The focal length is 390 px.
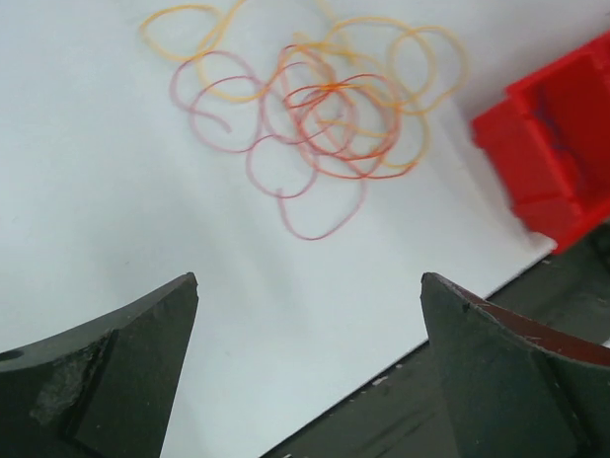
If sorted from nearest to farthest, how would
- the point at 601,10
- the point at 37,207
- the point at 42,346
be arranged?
the point at 42,346 → the point at 37,207 → the point at 601,10

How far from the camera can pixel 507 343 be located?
82mm

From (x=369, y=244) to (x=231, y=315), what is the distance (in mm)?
154

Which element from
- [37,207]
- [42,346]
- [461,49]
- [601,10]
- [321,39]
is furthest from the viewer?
[601,10]

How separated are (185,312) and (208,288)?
0.763 ft

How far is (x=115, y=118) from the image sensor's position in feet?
1.19

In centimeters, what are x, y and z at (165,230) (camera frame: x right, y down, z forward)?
(-13.0, 0.1, 36.0)

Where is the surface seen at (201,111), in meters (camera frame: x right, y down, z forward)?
(-0.101, -0.116, 0.380)

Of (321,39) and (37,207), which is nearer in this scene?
(37,207)

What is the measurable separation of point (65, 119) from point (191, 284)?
0.30 meters

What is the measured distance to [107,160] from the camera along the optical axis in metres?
0.36

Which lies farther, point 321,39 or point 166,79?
point 321,39

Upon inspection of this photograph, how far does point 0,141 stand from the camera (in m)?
0.34

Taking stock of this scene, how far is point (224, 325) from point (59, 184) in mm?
195

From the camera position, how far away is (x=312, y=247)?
38.5 centimetres

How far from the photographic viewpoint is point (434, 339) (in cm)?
13.1

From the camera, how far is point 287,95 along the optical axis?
1.309 ft

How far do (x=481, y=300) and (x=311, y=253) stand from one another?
0.28m

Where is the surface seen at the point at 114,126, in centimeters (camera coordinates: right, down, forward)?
(-17.8, -9.6, 36.3)

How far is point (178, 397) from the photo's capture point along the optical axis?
0.34 m

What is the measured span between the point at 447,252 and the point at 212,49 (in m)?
0.32

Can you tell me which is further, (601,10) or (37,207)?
(601,10)

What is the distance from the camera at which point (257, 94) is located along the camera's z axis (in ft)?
1.29
